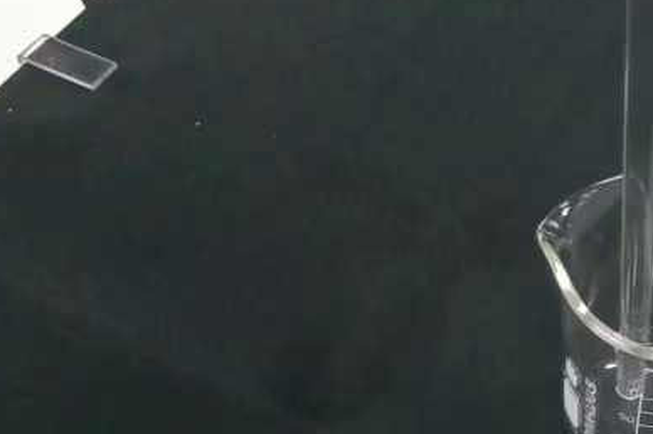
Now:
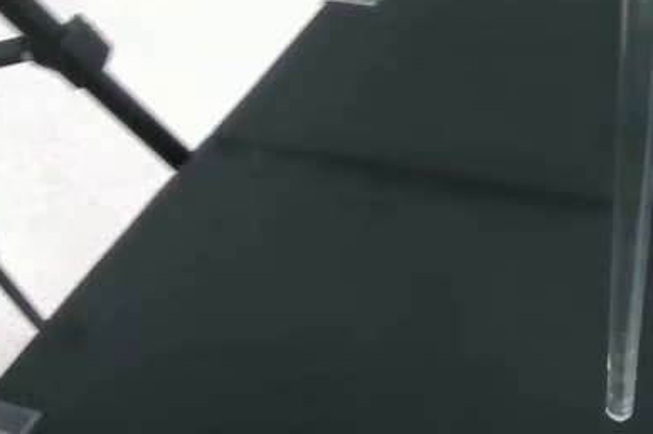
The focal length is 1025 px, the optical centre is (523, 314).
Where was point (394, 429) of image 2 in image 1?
[533, 144]
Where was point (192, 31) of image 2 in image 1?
out of view
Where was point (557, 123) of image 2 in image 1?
out of view
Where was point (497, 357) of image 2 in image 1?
out of view
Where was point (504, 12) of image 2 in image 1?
out of view
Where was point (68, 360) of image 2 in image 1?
[155, 9]
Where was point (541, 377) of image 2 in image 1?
out of view
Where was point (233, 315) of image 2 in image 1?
out of view
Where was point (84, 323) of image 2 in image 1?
out of view
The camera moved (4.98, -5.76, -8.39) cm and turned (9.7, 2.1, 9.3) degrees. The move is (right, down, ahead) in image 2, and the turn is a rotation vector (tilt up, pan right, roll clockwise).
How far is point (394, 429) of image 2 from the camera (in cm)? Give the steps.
In image 1: (533, 144)
Lens distortion: small
Corrected for the turn = (533, 144) rotated by (-9.7, -2.1, -9.3) degrees = (482, 322)
Disparity in y = 322 - 429 = -107 px
Pixels from centre = 322 - 314 = 8 px
Depth = (focal length × move down - pixels from centre × move ahead) / disparity = (1025 × (-5.76) - 8 × (-8.39)) / (-107) = (-5904 - (-67.12)) / (-107) = -5836.88 / (-107) = 54.6 cm
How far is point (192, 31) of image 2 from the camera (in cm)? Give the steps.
In image 1: out of view, so can't triangulate
Estimated depth ≈ 198.6 cm
